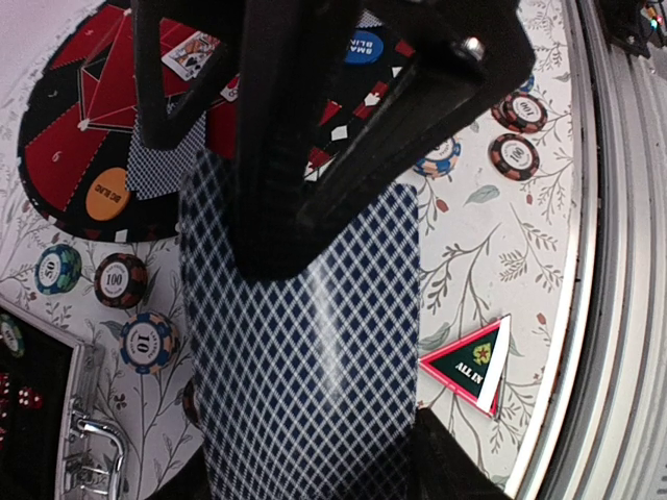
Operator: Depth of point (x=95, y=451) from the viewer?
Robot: I'd say 193 mm.
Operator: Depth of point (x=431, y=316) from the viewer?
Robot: I'd say 212 mm.
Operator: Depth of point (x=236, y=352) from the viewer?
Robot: I'd say 70 mm.
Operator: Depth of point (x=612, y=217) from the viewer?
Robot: I'd say 228 mm.
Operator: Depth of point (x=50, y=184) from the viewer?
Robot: I'd say 270 mm.
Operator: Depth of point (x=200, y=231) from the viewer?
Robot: I'd say 69 mm.
